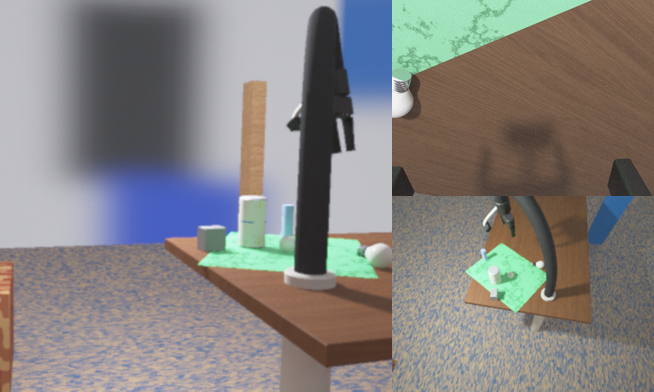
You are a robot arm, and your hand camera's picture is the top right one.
Lateral offset, tool tip to the bulb (centimetres)? Tell me briefly.
I'd say 16.2 centimetres to the left.

Along the approach direction, how far is the bulb past the fingertips (centimetres)? Tell me briefly.
Still 20.7 centimetres.

